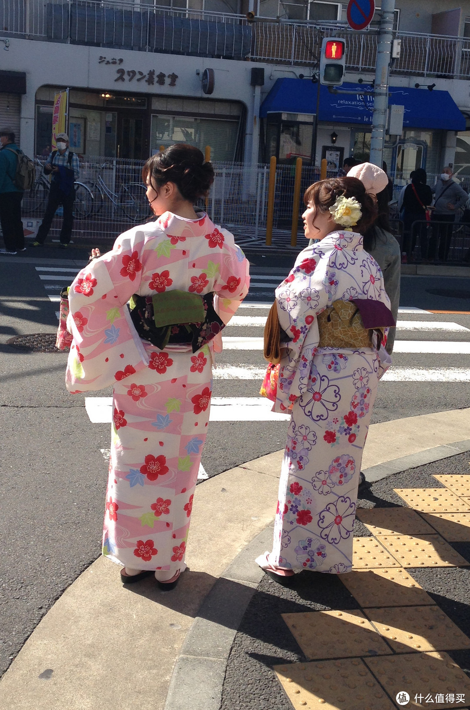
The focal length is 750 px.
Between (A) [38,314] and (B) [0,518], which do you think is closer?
(B) [0,518]

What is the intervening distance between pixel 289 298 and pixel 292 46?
843 inches

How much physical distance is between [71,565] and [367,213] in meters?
2.04

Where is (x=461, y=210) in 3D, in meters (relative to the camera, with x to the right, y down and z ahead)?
(4.87, -3.09, 16.03)

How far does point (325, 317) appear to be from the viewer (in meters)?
3.07

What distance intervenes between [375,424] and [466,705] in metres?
3.13

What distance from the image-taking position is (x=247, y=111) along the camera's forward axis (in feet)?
72.7

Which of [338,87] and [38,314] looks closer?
[38,314]

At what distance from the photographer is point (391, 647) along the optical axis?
2799 millimetres

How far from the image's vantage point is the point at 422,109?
72.6ft

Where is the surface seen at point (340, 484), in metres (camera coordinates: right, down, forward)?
(0.44, 0.55, 3.16)

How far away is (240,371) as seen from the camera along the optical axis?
6867mm

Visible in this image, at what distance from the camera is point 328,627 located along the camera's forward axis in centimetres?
293

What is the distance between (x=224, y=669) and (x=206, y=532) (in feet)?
3.62

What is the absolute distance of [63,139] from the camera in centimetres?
1367

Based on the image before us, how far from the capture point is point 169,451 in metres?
3.08

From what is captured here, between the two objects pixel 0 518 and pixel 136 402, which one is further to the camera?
pixel 0 518

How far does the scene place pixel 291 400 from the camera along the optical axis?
123 inches

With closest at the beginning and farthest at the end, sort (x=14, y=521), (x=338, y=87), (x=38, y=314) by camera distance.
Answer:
(x=14, y=521), (x=38, y=314), (x=338, y=87)

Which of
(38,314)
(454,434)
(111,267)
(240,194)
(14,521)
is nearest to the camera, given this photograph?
(111,267)

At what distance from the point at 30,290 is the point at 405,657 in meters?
7.85

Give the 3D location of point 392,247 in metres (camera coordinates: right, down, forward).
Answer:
(0.84, -0.58, 3.99)

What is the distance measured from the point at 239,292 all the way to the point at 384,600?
1439mm
